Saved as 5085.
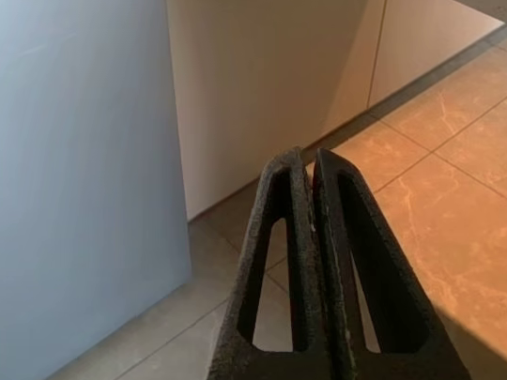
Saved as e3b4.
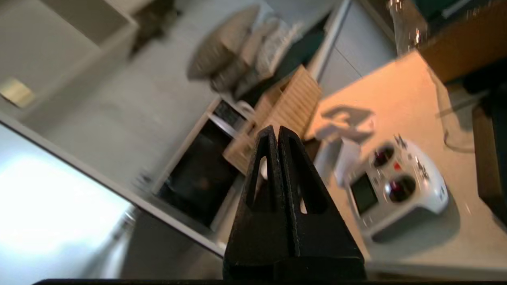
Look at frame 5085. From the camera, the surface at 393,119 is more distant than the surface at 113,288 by two feet.
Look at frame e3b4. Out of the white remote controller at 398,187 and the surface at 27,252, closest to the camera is the white remote controller at 398,187.
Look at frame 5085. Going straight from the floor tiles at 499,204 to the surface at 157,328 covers three feet.
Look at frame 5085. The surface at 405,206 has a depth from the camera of five feet.
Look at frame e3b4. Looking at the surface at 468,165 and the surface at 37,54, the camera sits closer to the surface at 468,165.
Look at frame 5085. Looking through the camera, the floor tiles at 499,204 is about five feet away.
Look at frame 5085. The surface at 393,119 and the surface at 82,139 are three feet apart.
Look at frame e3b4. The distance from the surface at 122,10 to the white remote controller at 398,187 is four feet.
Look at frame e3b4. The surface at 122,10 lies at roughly four feet from the camera.
